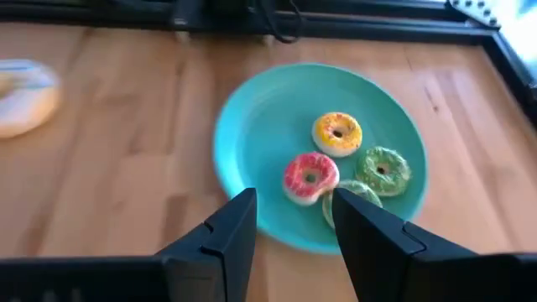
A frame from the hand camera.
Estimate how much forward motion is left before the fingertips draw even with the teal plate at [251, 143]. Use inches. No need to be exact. 6 in forward.
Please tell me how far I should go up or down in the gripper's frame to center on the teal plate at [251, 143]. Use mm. You'd move 28 mm down.
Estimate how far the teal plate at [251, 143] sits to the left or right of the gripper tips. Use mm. Roughly 32 mm to the left.
